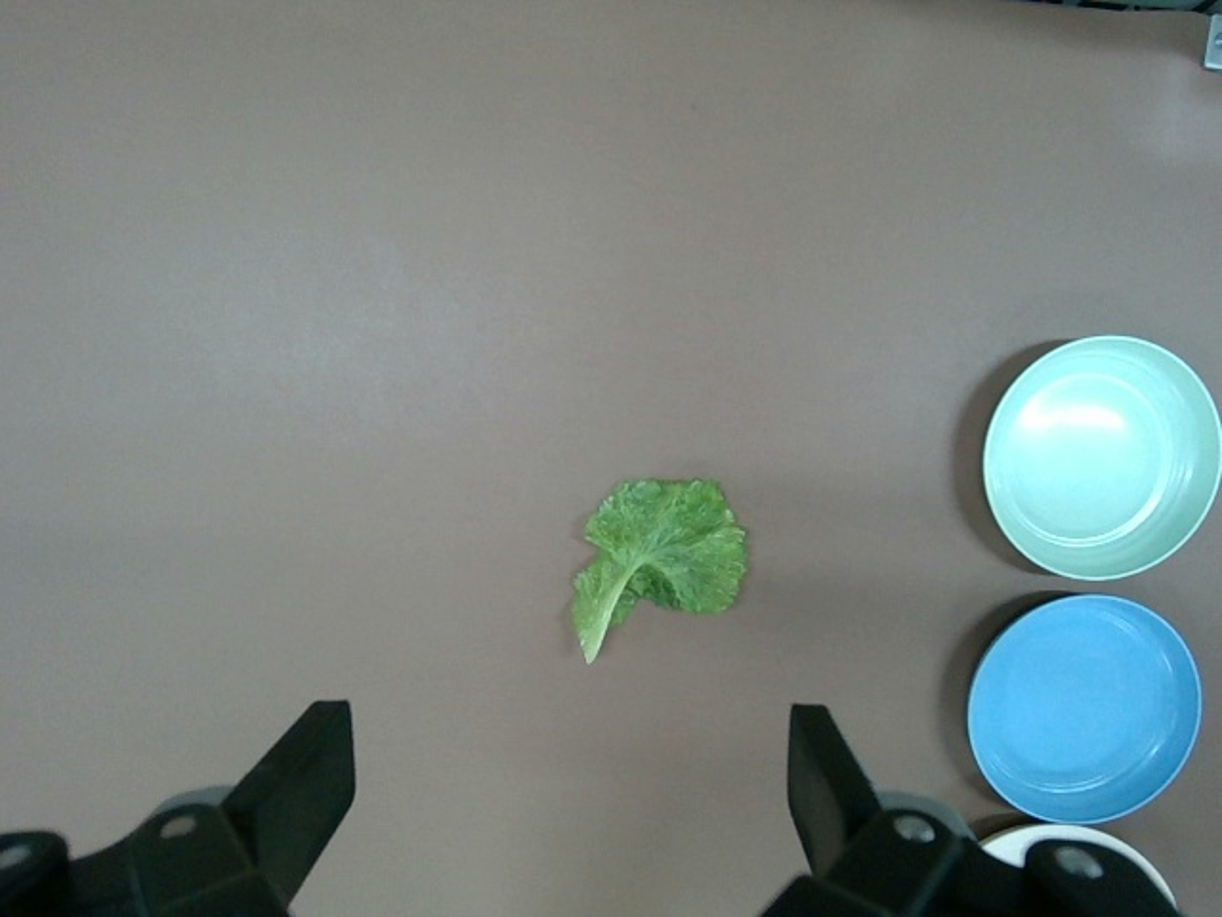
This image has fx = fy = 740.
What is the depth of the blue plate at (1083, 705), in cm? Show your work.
Actual size ≈ 19.6 cm
Edge pixels: (1084, 595), (1084, 822)
Size in pixels = 822 − 595 = 227 px
Distance = focal length × actual size ÷ size in pixels = 740 × 19.6 ÷ 227 = 63.9 cm
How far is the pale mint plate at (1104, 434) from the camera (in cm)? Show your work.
Actual size ≈ 19.9 cm
Edge pixels: (1102, 337), (1102, 579)
Size in pixels = 579 − 337 = 242 px
Distance = focal length × actual size ÷ size in pixels = 740 × 19.9 ÷ 242 = 60.9 cm
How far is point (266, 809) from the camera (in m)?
0.116
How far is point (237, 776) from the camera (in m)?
0.620
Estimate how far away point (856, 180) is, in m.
0.595
